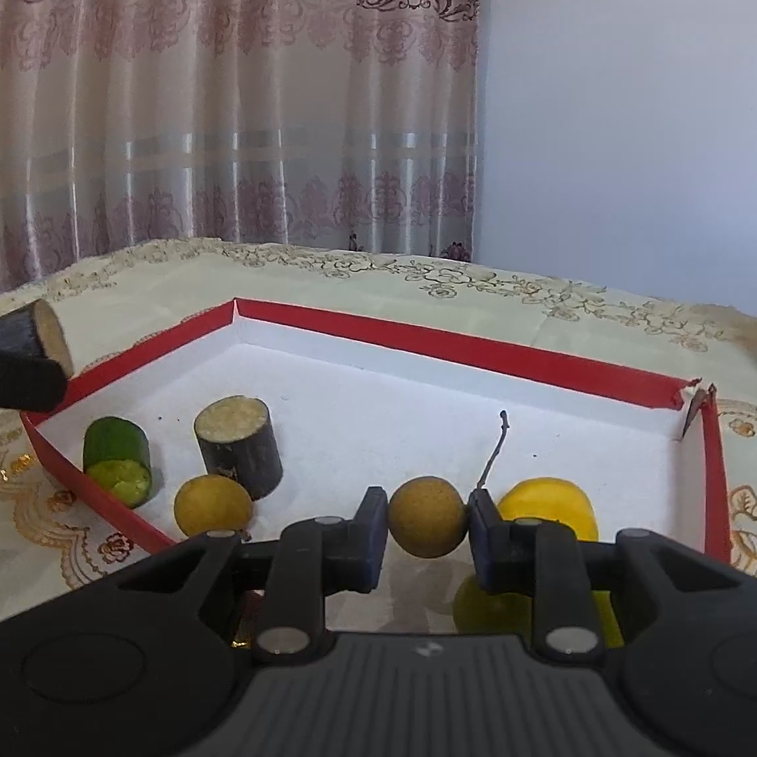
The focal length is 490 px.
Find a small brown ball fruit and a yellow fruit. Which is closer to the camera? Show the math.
Small brown ball fruit: pixel (428, 517), depth: about 13.0 cm
Yellow fruit: pixel (547, 499), depth: about 17.6 cm
Compare the depths: 13.0 < 17.6
Closer to the camera: small brown ball fruit
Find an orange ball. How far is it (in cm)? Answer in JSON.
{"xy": [213, 504], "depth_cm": 16.8}
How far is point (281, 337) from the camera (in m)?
0.335
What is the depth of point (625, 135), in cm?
92.1
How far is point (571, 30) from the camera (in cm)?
89.8
